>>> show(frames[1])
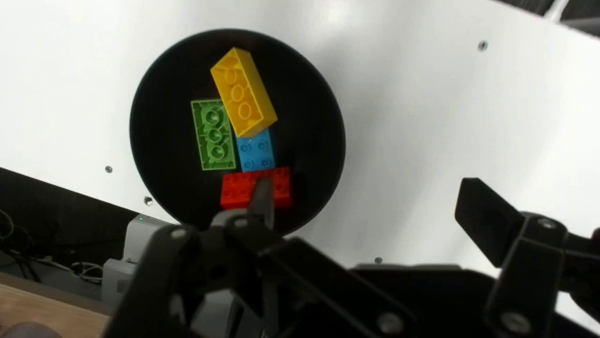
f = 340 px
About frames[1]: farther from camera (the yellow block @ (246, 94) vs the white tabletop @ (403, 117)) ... The white tabletop.
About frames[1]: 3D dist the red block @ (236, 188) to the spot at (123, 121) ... 14 cm.
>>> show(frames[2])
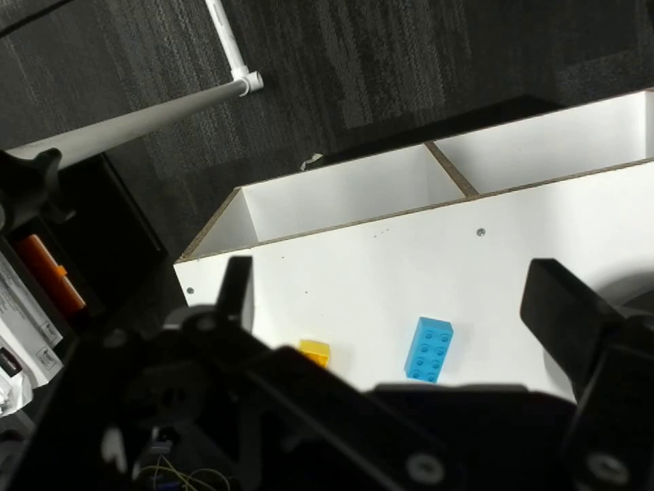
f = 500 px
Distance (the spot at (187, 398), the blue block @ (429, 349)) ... 42 cm.
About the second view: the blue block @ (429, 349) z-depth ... 51 cm.
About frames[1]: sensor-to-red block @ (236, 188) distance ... 29 cm.
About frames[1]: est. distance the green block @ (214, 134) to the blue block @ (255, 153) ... 4 cm.
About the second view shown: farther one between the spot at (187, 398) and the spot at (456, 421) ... The spot at (187, 398).
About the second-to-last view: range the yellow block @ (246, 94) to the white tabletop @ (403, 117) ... 14 cm.
